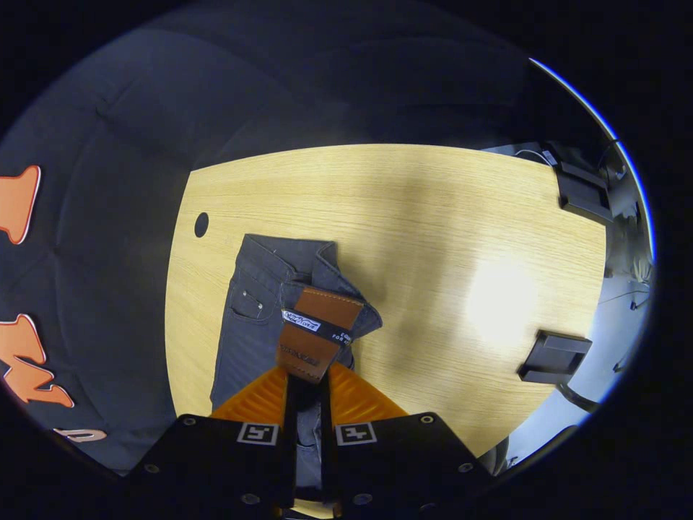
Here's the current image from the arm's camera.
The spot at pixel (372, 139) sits 73.8cm from the camera.
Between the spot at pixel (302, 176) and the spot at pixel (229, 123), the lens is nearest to the spot at pixel (302, 176).
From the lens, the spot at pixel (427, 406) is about 19.1cm away.
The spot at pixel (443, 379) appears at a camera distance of 19.2cm.
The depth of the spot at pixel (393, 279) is 22.8cm.
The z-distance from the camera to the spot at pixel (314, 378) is 10.9cm.
